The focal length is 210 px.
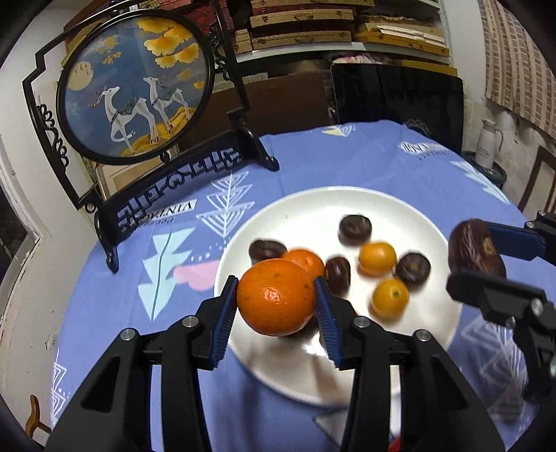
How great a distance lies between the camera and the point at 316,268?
190mm

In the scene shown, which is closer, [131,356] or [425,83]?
[131,356]

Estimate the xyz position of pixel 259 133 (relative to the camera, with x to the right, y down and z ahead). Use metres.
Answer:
(-0.084, -0.510, 1.067)

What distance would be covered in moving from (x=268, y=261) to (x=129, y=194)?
1.178 feet

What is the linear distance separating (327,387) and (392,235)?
189 mm

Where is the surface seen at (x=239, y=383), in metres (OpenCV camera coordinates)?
(-0.032, 0.143, 0.158)

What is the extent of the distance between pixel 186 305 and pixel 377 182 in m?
0.345

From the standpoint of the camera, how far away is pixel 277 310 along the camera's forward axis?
96mm

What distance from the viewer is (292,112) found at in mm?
1009

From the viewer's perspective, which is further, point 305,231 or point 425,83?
point 425,83

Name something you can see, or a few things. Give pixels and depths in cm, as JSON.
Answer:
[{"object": "white plate", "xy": [313, 376], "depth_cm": 14.4}, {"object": "round deer screen", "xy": [136, 90], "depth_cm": 25.3}, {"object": "blue tablecloth", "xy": [348, 156], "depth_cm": 41.2}]

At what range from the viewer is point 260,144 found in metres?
0.419

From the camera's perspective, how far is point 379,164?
36.4cm

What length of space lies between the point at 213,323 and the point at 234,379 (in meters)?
0.133

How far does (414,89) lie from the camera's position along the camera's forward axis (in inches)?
32.12

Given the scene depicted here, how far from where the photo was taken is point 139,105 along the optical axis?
272 mm

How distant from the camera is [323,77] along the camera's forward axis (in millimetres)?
888

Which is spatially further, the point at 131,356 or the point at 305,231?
the point at 305,231
